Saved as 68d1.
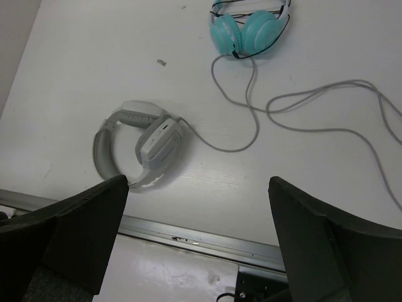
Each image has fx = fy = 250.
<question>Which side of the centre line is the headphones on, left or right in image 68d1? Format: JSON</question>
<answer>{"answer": "right"}</answer>
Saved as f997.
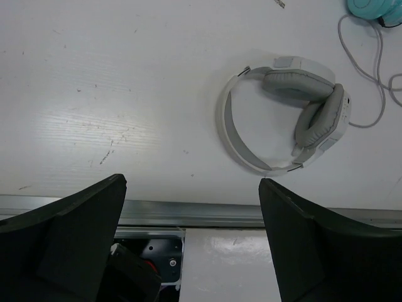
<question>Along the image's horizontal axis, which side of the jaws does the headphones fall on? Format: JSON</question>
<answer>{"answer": "right"}</answer>
